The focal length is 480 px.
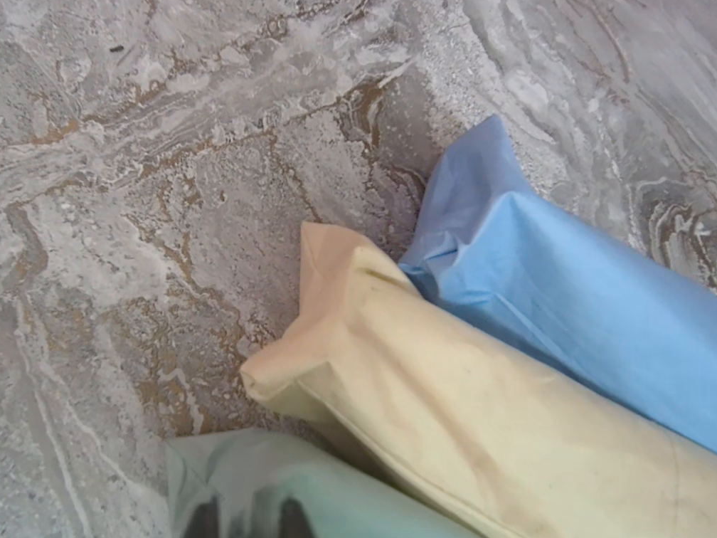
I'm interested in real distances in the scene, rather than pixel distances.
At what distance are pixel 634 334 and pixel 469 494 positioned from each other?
70 mm

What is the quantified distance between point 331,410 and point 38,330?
0.100 metres

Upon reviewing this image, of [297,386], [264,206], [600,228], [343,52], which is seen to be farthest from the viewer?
[600,228]

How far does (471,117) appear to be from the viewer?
0.768 feet

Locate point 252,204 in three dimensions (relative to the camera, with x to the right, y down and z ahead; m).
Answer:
(-0.042, -0.024, 0.182)

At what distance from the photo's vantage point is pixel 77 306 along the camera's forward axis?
14.9cm

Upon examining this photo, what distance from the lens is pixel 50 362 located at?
0.466ft

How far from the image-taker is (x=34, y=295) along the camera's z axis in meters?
0.143

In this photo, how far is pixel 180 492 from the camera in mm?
151

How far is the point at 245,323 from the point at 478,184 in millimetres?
90

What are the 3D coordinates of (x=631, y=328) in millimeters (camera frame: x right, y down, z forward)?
(80, 17, 171)

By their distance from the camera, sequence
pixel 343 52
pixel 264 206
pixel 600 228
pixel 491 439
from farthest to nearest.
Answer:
1. pixel 600 228
2. pixel 343 52
3. pixel 264 206
4. pixel 491 439

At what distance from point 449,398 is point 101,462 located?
0.111 m

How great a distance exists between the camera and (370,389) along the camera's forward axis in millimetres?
133

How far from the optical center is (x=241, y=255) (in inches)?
6.95

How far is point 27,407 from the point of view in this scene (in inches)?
5.39

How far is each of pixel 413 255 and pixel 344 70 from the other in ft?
0.294

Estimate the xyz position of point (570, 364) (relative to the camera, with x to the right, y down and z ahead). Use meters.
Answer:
(0.069, 0.030, 0.186)

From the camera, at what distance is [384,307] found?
148 mm

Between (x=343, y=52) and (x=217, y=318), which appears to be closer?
(x=217, y=318)

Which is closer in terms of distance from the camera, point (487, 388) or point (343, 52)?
point (487, 388)

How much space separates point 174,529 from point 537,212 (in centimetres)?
14.7
